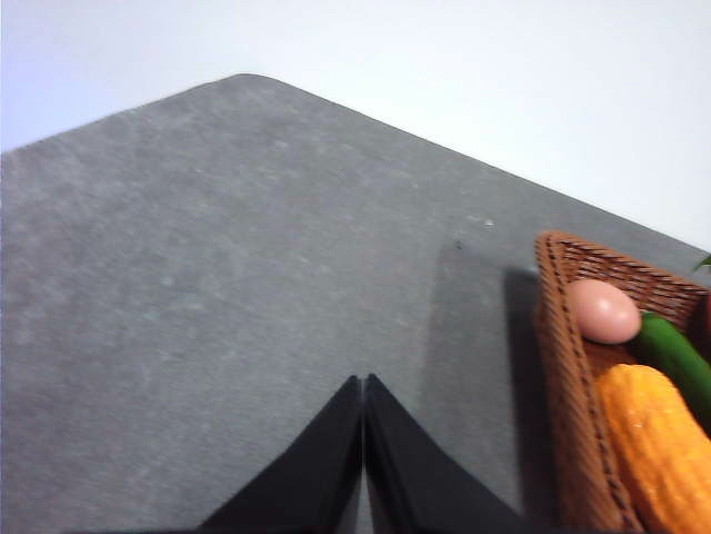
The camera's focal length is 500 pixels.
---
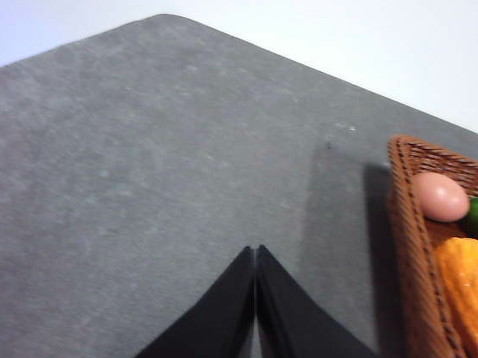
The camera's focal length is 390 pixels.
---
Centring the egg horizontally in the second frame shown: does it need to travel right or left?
Left.
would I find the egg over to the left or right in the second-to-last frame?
Right.
